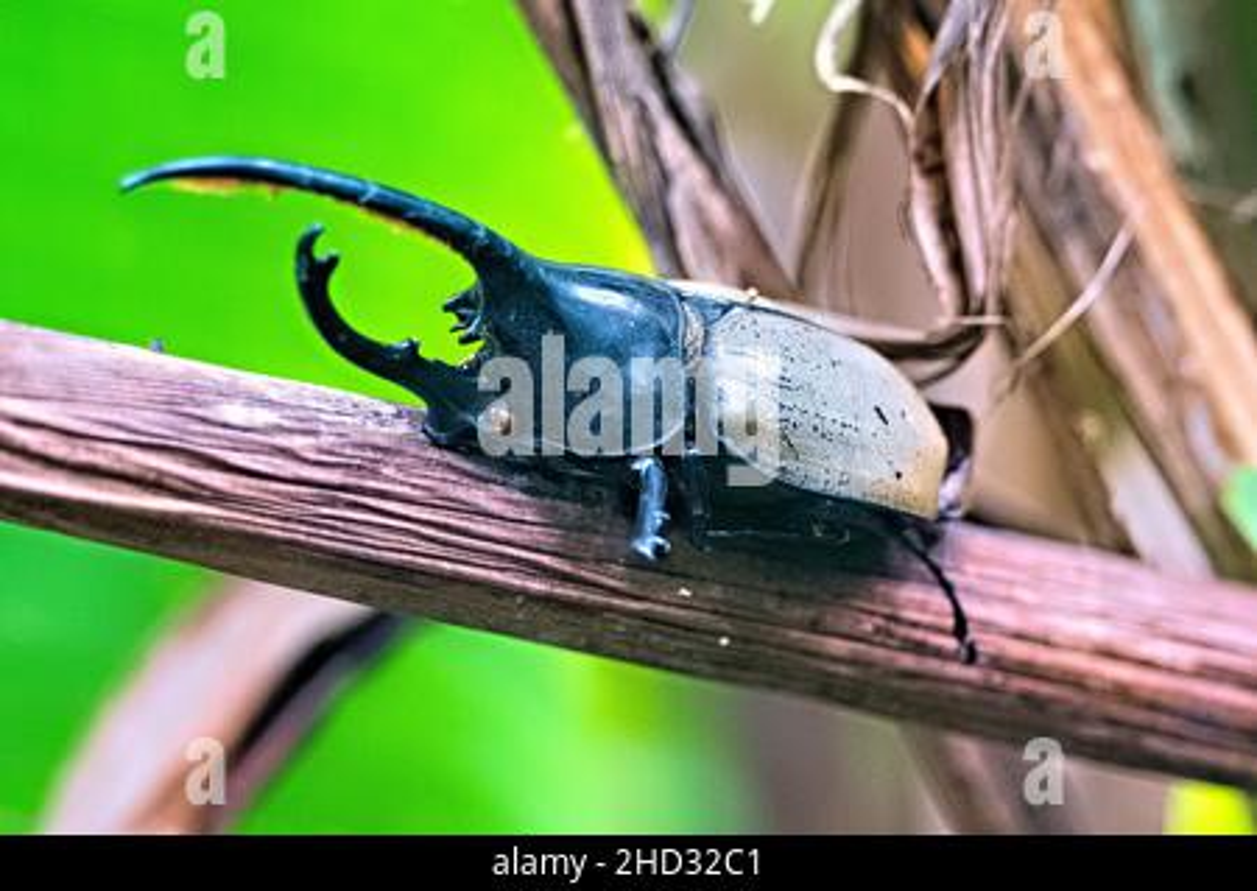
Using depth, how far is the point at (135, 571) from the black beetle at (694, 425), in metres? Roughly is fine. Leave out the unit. 0.15
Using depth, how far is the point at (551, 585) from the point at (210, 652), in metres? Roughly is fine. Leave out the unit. 0.13
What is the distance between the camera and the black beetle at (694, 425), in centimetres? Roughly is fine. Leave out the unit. 28
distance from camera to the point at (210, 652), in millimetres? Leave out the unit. 380
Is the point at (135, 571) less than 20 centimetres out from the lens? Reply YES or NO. NO
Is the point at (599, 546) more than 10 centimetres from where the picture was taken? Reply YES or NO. YES
